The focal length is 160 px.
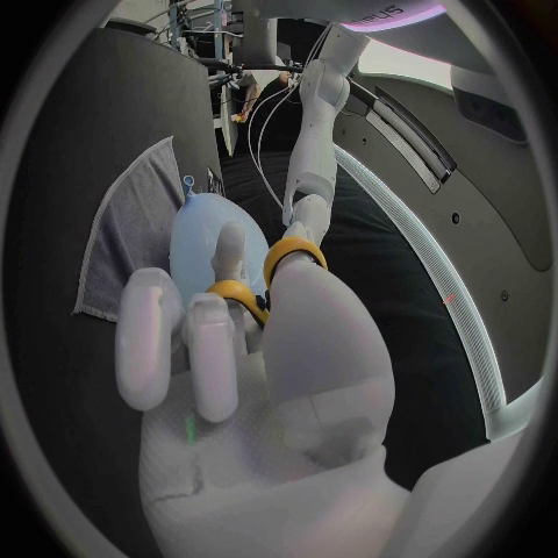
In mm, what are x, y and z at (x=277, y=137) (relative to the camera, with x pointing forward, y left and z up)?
(2304, -41, 1953)

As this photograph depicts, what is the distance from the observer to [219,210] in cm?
19.4

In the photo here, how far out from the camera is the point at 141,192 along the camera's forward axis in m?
0.16

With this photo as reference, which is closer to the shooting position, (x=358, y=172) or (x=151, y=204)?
(x=151, y=204)

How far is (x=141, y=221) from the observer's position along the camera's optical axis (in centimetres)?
16.5

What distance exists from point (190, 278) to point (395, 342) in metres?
1.08

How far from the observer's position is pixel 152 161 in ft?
0.58

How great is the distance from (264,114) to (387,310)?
2703mm

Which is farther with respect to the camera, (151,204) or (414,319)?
(414,319)

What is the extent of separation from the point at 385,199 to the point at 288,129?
6.090ft

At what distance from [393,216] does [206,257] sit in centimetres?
190.1

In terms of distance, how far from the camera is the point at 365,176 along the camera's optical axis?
1.67 metres

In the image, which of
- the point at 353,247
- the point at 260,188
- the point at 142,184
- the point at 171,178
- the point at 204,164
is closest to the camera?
the point at 142,184

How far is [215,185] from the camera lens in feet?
1.73

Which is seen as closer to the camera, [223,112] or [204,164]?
[204,164]

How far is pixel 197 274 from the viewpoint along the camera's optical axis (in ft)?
0.60

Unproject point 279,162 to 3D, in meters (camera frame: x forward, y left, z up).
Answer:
(2.086, -0.069, 1.382)

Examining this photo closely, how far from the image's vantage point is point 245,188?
160.5 centimetres

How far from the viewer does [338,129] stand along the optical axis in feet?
6.50

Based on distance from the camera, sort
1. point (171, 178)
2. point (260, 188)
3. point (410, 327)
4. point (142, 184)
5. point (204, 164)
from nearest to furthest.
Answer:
point (142, 184) < point (171, 178) < point (204, 164) < point (410, 327) < point (260, 188)

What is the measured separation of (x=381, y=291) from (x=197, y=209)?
117.5 cm

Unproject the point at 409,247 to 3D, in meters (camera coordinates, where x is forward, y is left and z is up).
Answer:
(1.227, -1.364, 0.255)

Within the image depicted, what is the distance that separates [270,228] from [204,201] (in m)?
1.05
